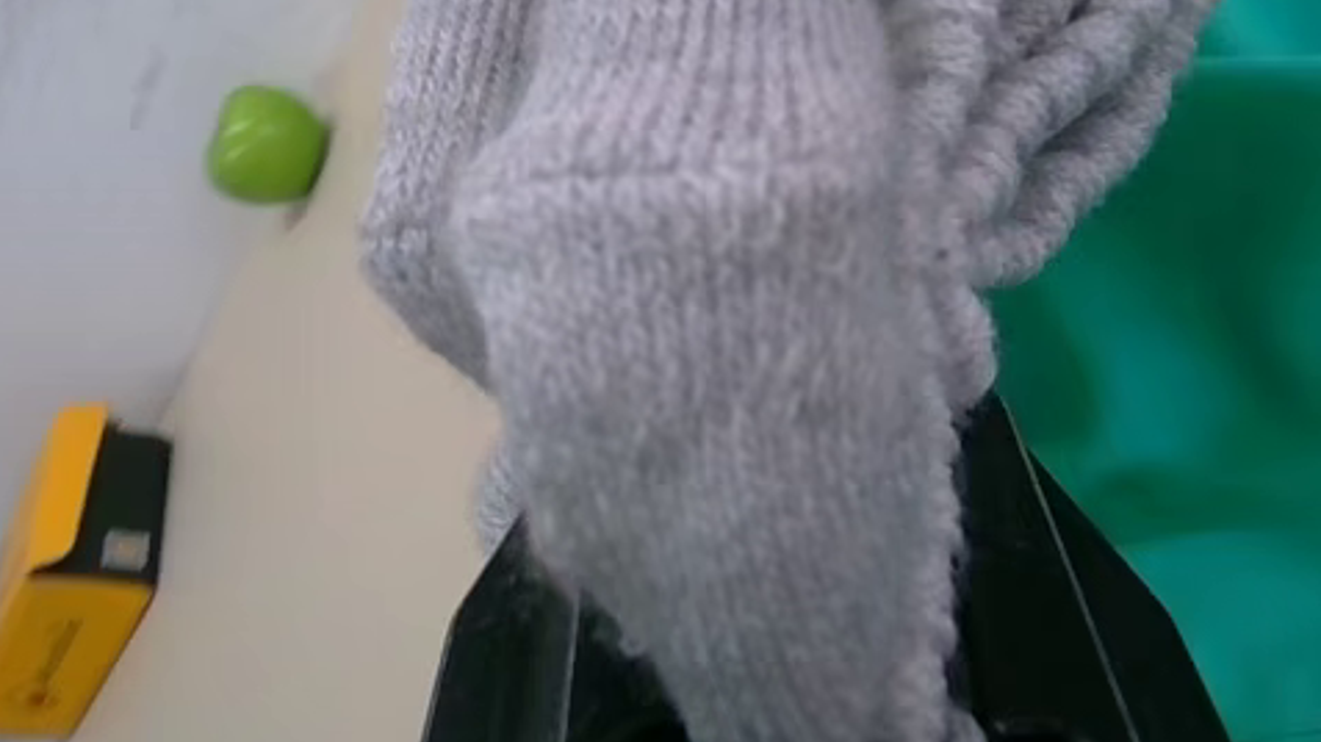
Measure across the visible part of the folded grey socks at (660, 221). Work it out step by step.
Physical span: about 4.2 cm
Edges: (386, 132), (992, 330)
Apparent span = sqrt((992 - 386)^2 + (330 - 132)^2) = 638 px
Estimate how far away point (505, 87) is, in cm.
7.0
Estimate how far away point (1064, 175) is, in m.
0.080
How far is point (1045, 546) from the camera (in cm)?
6.7
